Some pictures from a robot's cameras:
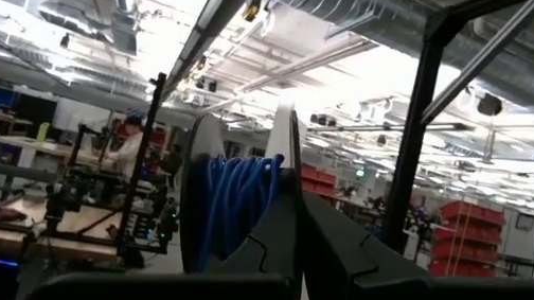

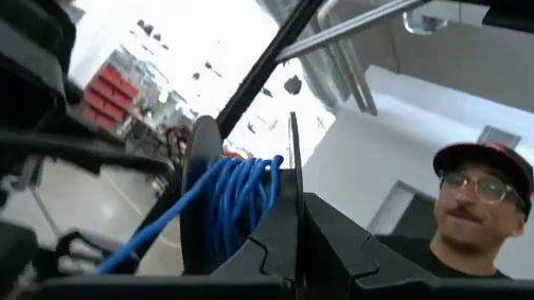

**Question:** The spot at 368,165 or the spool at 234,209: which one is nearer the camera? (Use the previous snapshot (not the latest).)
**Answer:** the spool at 234,209

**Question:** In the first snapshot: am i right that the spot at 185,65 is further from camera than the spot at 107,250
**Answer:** yes

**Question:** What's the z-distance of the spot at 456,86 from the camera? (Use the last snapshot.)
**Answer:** 10.7 feet

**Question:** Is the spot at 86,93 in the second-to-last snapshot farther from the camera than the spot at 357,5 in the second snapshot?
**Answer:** yes

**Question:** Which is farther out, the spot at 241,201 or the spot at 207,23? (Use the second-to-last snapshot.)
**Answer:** the spot at 207,23

